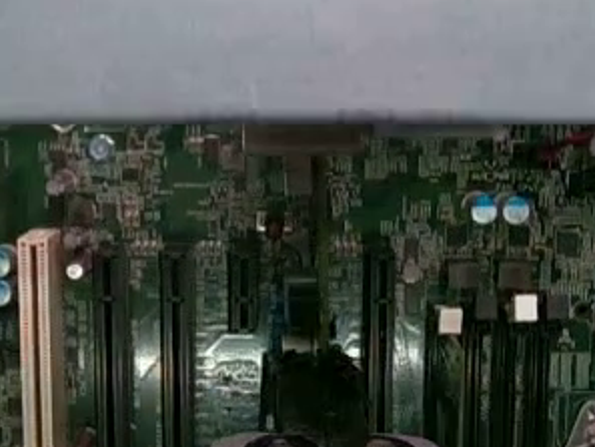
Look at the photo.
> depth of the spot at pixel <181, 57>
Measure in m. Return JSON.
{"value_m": 0.085}
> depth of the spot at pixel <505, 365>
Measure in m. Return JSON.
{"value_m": 0.249}
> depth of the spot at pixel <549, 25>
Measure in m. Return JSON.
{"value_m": 0.085}
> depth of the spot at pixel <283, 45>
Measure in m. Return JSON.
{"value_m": 0.085}
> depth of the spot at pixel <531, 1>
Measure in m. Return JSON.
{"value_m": 0.085}
